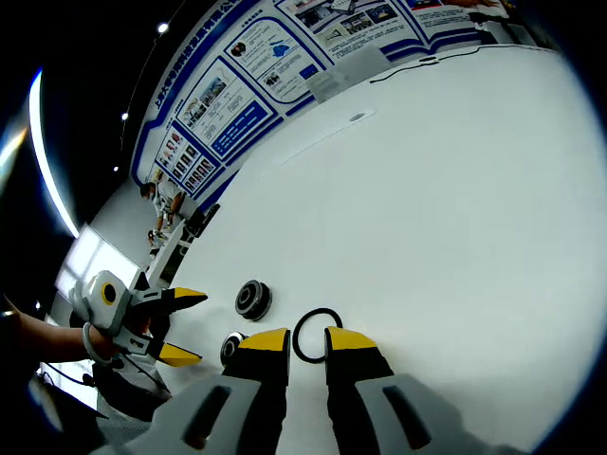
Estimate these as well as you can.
Estimate how far from the lens the point at x=141, y=245 is. In centimeters, please. Tell me briefly.
Close to 320.2 centimeters.
Say whether the point at x=176, y=137 sits closer to the lens than the point at x=303, y=188 does. Reply YES or NO.
NO
please estimate depth for the point at x=330, y=304
In centimeters, please. Tell me briefly.
15.3 centimeters from the camera.
